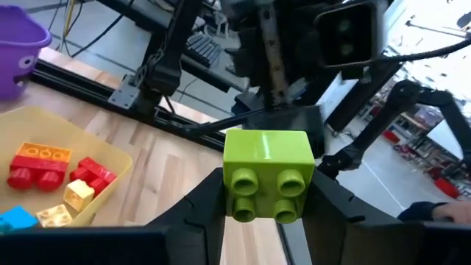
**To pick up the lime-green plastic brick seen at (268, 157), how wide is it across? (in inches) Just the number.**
1.2

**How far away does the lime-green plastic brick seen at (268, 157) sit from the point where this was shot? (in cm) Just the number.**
8.1

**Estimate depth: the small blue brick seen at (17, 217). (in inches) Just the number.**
10.9

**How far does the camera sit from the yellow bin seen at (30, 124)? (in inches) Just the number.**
14.9

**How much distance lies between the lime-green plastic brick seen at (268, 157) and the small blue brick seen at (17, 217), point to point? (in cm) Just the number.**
34.3

